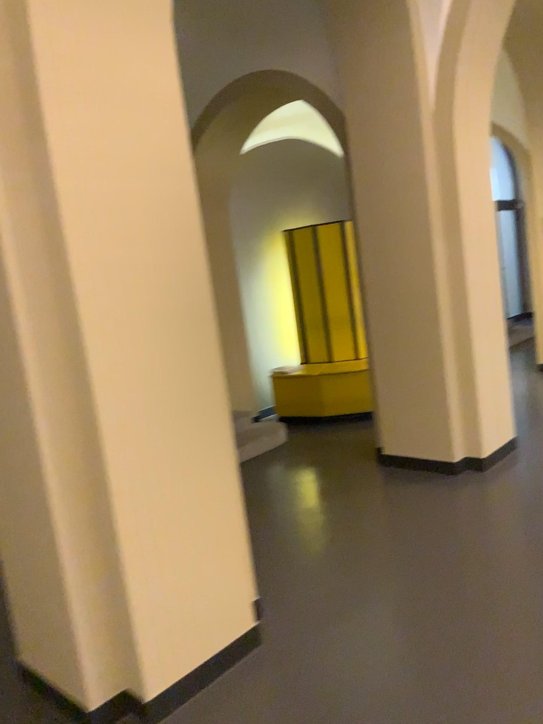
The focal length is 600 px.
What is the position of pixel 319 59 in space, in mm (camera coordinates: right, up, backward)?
(358, 2138, -4379)

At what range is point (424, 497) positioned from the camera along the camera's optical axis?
3641 millimetres

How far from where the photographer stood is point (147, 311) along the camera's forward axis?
6.74 feet

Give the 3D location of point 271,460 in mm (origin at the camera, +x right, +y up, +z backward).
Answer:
(10, -863, -4871)

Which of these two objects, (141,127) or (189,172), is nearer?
(141,127)

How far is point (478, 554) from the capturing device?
288 centimetres

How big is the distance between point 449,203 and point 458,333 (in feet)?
2.71

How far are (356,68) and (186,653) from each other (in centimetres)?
355

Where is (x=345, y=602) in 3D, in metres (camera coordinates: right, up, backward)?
(0.33, -1.08, -2.62)

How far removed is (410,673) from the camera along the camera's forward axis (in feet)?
6.95

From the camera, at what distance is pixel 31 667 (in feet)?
8.22

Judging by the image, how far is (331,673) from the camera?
218cm

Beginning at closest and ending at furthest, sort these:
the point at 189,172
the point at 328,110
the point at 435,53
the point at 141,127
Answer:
the point at 141,127, the point at 189,172, the point at 435,53, the point at 328,110

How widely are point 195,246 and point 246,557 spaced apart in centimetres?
121

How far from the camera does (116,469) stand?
1.98 m

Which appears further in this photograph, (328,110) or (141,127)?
(328,110)

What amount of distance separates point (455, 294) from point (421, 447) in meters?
1.07

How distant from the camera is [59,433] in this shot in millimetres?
1962

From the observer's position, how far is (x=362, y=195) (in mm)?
4070

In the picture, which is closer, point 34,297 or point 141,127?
point 34,297

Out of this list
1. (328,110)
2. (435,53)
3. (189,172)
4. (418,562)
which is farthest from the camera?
(328,110)

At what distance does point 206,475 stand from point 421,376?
7.23 ft

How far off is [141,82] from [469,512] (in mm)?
2705
